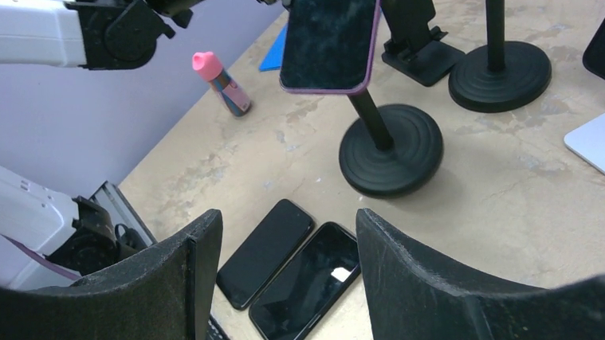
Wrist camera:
the phone stand at (392, 140) from gripper fingertips (cm):
24
side offset the purple-edged phone at (334, 13) (cm; positive means right):
3
